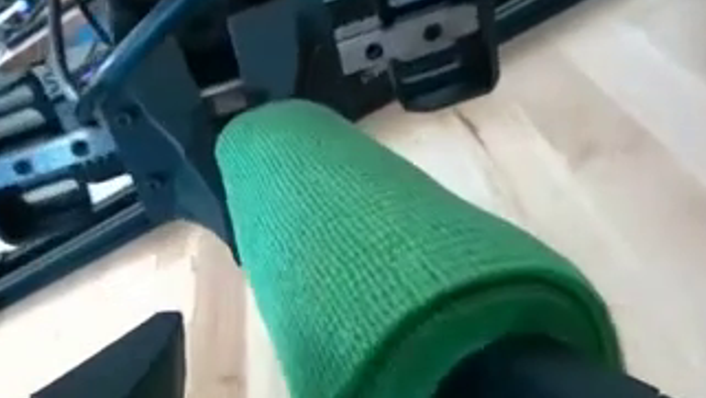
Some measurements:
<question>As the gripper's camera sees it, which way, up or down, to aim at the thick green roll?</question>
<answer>up</answer>
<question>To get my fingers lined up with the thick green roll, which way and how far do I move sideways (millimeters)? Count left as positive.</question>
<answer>-7</answer>
